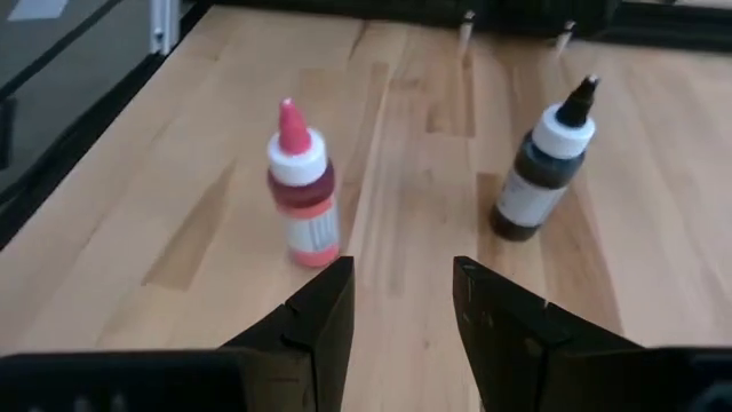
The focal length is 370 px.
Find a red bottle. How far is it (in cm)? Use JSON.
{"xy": [301, 175], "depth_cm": 17.4}
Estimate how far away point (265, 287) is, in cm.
23.3
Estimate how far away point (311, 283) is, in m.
0.085
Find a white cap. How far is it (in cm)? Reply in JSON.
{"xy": [561, 141], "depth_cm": 18.7}
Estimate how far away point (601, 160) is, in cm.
30.7
